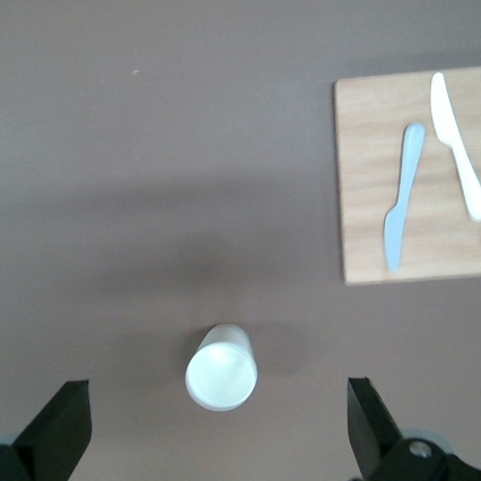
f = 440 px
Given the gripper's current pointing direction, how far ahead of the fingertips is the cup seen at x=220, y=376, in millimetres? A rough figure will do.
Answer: The gripper's remaining advance to be level with the cup seen at x=220, y=376 is 318 mm.
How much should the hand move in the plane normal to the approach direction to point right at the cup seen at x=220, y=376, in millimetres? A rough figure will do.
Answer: Aligning the claw with the cup seen at x=220, y=376 in the tool frame takes 17 mm left and 149 mm down.
